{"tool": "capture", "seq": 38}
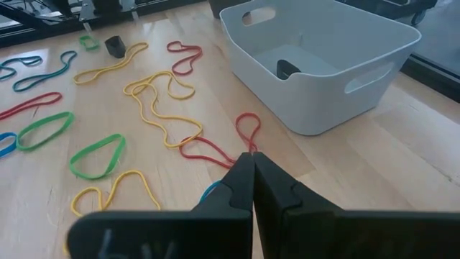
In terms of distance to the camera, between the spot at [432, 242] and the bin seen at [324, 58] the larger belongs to the bin seen at [324, 58].
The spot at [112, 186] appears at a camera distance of 23 centimetres.
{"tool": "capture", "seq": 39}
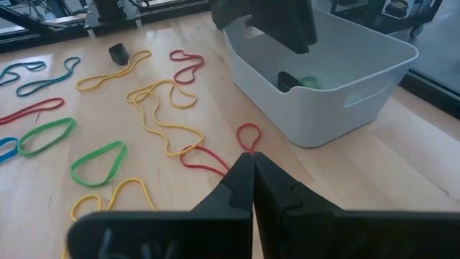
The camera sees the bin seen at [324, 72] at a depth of 35 centimetres.
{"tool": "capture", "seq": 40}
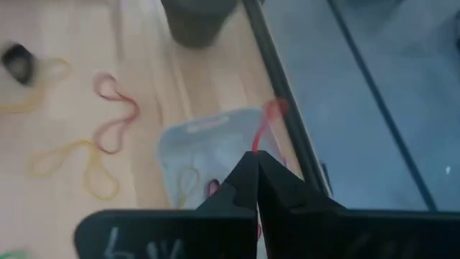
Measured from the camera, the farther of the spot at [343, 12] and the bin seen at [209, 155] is the spot at [343, 12].
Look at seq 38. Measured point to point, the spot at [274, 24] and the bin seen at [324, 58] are 9 centimetres apart.
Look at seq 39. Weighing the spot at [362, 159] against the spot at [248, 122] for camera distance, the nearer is the spot at [362, 159].
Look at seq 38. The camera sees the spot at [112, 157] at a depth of 25 centimetres.
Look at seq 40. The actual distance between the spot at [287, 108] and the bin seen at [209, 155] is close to 16 centimetres.
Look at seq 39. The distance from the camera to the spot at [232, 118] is 30 centimetres.
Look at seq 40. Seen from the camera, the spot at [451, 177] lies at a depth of 157 centimetres.
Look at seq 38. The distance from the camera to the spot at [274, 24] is 35 centimetres.
